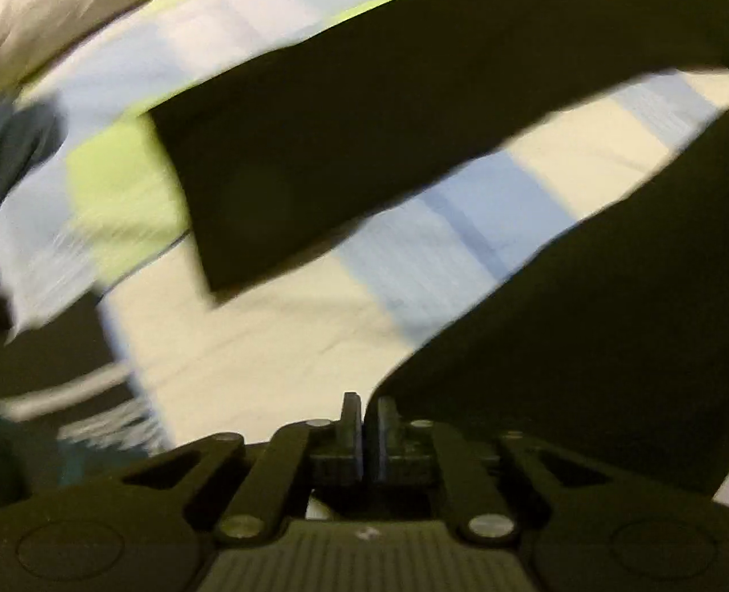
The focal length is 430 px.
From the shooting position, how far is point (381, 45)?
321 mm

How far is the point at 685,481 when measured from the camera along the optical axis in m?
0.18

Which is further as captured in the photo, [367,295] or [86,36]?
[86,36]

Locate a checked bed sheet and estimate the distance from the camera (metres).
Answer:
[274,325], 0.247 metres

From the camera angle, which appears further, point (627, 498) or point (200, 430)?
point (200, 430)

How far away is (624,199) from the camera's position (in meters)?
0.26

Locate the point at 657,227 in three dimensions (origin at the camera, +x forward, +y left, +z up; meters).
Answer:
(0.243, -0.205, 0.050)

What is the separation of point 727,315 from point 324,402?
0.28 metres

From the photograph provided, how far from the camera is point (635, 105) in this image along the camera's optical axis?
11.65 inches

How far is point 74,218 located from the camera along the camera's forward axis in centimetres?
27.9

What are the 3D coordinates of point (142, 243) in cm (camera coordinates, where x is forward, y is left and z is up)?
(27.1, 15.8, 3.9)

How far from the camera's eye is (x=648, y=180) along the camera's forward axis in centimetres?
26.1

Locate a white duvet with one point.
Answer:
(35, 12)

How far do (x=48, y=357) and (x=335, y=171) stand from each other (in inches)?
9.67

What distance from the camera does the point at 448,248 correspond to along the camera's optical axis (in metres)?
0.26

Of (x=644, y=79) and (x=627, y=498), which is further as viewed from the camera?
(x=644, y=79)

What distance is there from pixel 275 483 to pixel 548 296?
0.21 metres

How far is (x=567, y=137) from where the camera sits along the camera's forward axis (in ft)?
0.94

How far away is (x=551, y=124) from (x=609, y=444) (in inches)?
9.38
